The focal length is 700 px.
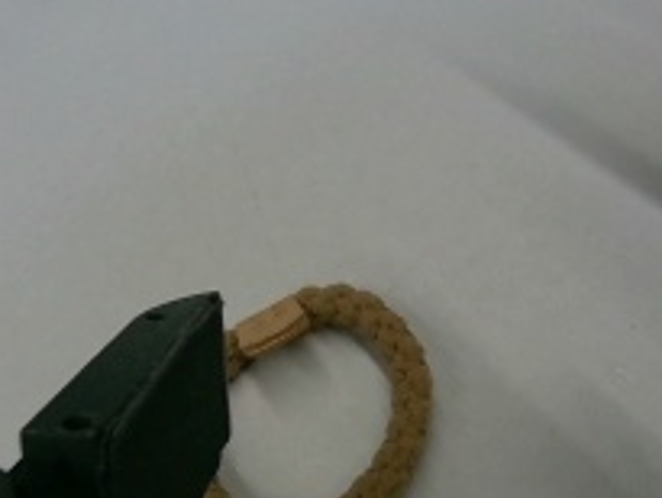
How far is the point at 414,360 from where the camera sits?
0.14 metres

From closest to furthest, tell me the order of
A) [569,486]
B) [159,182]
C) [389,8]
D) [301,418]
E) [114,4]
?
1. [569,486]
2. [301,418]
3. [159,182]
4. [389,8]
5. [114,4]

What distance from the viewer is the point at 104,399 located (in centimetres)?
7.2

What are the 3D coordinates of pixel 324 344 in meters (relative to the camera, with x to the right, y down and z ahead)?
(-0.001, 0.020, 0.151)

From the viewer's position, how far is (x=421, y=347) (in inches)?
5.42

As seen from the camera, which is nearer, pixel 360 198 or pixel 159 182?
pixel 360 198

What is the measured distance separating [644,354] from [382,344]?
2.03 inches

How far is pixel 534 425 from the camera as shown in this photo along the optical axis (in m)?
0.13

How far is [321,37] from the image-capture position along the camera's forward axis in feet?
0.71

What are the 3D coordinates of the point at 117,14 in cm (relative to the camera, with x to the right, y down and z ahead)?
(-7.1, -7.9, 24.9)

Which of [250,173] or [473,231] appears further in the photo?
[250,173]

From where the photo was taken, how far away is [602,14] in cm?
19.3

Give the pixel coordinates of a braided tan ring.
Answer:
(327, 425)

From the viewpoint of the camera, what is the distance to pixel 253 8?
233 mm

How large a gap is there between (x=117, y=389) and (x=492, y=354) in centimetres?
8.6

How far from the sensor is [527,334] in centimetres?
14.0

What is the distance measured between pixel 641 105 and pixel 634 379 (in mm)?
76

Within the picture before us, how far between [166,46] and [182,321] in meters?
0.16
